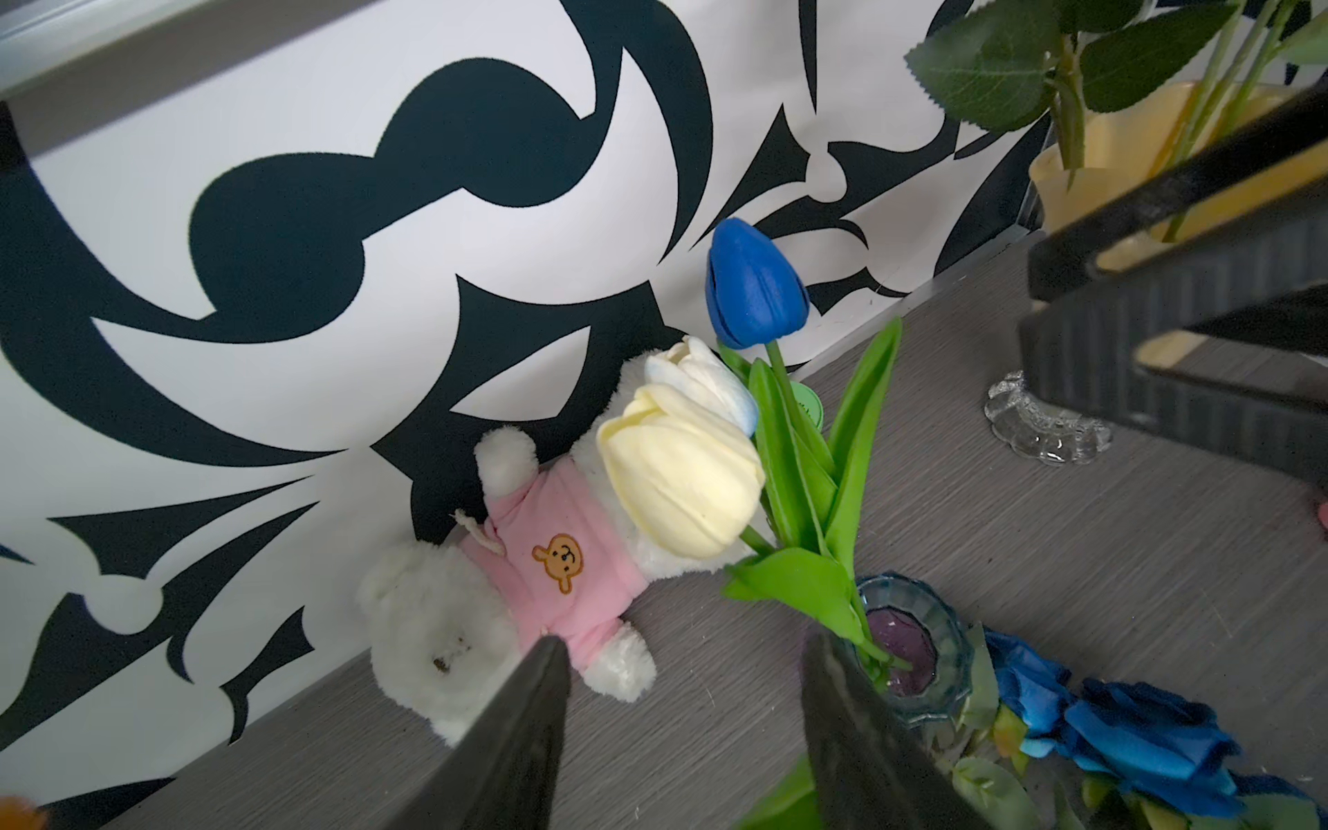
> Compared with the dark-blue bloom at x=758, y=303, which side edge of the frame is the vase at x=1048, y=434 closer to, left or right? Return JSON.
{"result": "right"}
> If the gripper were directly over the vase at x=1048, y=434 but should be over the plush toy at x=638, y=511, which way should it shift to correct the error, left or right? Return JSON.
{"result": "left"}
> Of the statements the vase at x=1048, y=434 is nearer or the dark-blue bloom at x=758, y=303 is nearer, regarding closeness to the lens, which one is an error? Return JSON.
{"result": "the vase is nearer"}
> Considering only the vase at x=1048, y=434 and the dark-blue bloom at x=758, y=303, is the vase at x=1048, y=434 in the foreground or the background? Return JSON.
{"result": "the background"}
